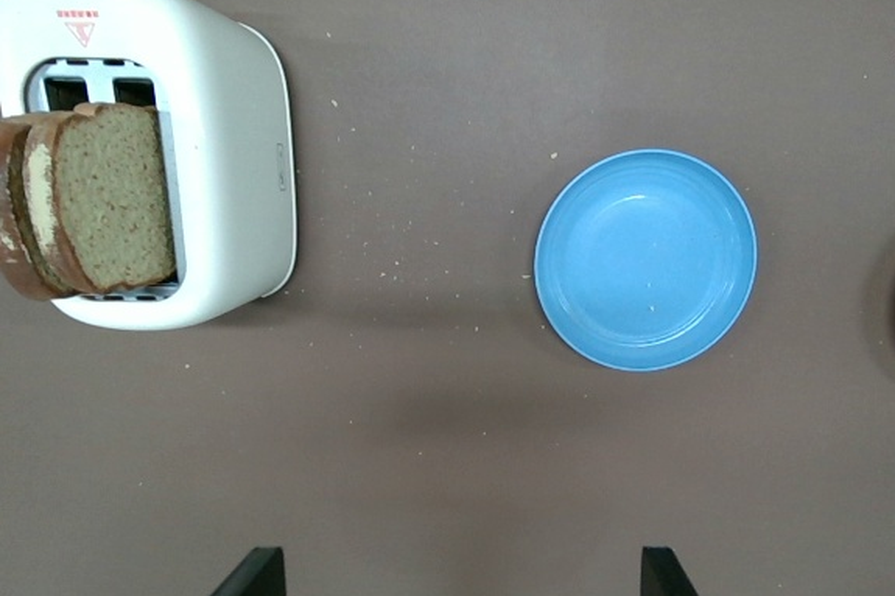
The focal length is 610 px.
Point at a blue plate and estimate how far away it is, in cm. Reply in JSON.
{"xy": [648, 243], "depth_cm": 54.9}
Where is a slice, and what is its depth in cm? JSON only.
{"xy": [95, 178], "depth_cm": 33.7}
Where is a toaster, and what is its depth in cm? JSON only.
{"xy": [87, 36], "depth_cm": 36.0}
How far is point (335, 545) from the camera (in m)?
0.64
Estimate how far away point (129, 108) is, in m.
0.36
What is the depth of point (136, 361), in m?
0.58
